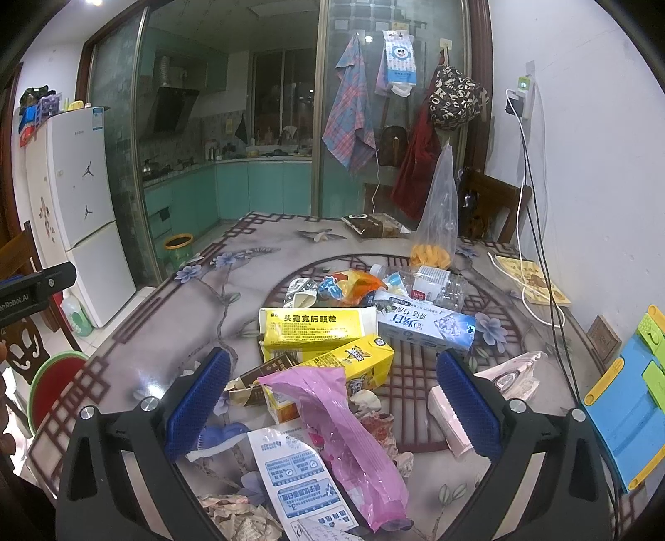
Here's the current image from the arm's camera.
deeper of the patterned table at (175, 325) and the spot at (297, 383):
patterned table at (175, 325)
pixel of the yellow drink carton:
(358, 362)
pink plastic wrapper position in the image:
(345, 420)
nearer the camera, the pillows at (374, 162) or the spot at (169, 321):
Not in the image
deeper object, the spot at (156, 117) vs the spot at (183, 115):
spot at (183, 115)
